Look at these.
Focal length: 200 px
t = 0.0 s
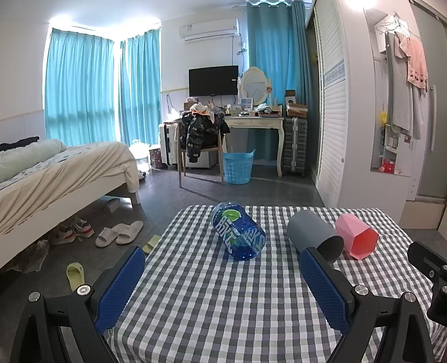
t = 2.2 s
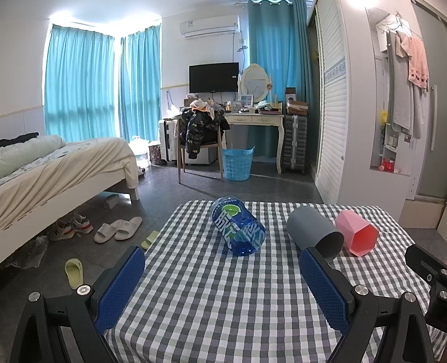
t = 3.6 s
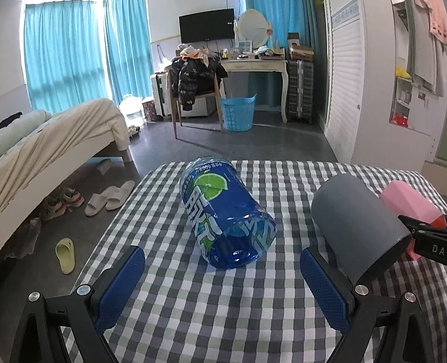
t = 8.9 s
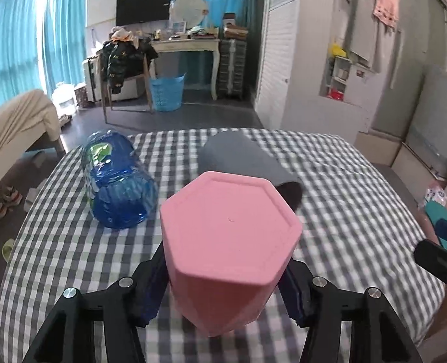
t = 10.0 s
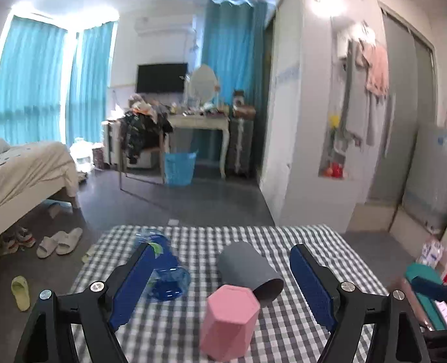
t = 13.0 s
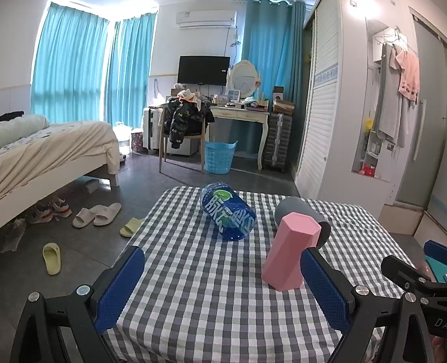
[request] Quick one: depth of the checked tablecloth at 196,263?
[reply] 0.28 m.
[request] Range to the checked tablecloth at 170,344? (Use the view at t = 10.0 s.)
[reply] 0.19 m.
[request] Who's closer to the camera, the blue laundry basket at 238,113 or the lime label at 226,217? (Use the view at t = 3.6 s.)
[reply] The lime label.
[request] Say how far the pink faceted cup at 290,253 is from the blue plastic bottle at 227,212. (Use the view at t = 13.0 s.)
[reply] 0.12 m.
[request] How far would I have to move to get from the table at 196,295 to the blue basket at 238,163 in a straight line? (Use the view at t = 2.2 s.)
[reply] 1.91 m.
